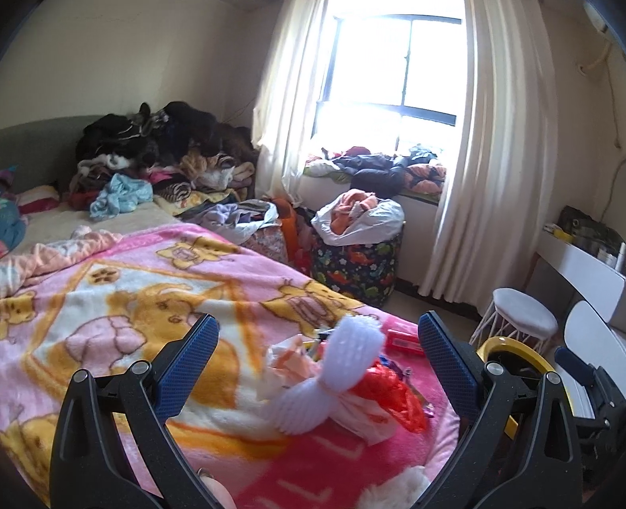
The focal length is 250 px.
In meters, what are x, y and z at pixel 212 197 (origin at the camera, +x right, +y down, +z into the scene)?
(-0.721, -0.406, 1.635)

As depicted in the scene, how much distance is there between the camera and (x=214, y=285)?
1.618 ft

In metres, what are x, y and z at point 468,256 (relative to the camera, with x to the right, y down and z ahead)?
(0.914, 0.015, 1.234)

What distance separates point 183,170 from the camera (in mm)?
1429

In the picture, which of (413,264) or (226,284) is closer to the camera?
(226,284)

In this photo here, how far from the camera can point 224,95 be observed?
2186mm

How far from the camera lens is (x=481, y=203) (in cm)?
112.3

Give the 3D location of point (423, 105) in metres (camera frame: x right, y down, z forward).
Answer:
(1.034, -1.391, 1.824)

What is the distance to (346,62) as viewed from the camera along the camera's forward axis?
206.5 cm

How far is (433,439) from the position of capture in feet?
0.739

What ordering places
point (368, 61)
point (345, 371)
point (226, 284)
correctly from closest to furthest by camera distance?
point (345, 371), point (226, 284), point (368, 61)

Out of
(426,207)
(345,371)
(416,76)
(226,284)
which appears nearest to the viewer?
(345,371)

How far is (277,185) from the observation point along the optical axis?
1.787 metres

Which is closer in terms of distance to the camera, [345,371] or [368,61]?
[345,371]

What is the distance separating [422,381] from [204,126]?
5.761 ft

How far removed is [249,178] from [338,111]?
50.02 inches

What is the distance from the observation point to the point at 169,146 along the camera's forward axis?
4.296 ft

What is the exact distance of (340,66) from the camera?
6.943 ft

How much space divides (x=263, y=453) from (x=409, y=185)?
1577 millimetres

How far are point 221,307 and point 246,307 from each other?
0.046m

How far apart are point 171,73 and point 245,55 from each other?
0.832 metres

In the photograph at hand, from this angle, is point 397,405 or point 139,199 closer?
point 397,405

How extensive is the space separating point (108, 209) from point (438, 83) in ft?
8.834
